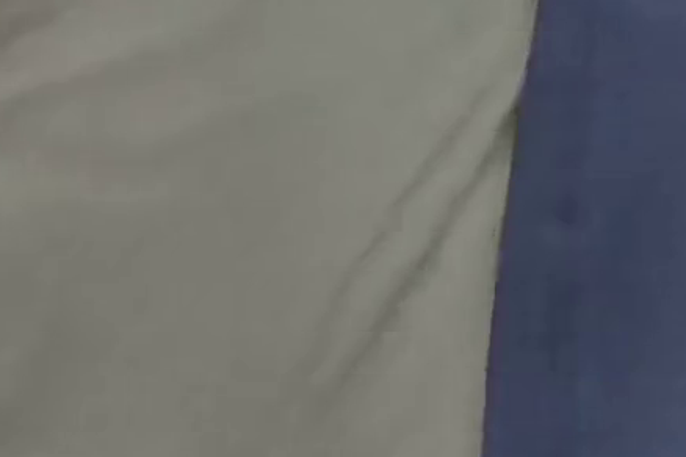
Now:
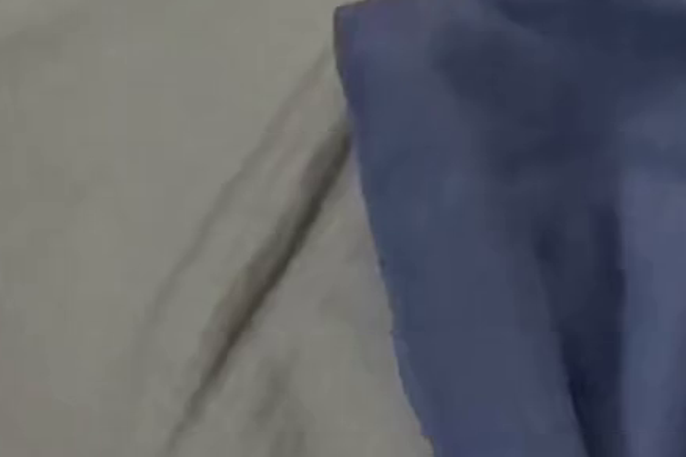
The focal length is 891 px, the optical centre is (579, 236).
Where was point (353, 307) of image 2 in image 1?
[465, 295]
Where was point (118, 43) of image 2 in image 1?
[293, 137]
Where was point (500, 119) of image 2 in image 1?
[551, 189]
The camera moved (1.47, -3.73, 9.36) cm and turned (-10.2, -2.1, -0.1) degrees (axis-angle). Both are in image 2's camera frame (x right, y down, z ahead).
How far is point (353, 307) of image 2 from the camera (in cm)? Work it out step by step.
In image 1: (465, 295)
Lens distortion: small
Without the rotation = (465, 295) rotated by (10.2, 2.1, 0.1) degrees = (498, 136)
Disparity in y = 136 - 307 = -171 px
Pixels from centre = 136 - 236 = -100 px
Depth = (focal length * move down - pixels from centre * move ahead) / disparity = (891 * (-3.73) - (-100) * 9.36) / (-171) = (-3323.43 - (-936)) / (-171) = -2387.43 / (-171) = 14.0 cm
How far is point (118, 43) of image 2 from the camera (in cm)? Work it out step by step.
In image 1: (293, 137)
Lens distortion: too large to triangulate
Depth by eye: about 15.9 cm
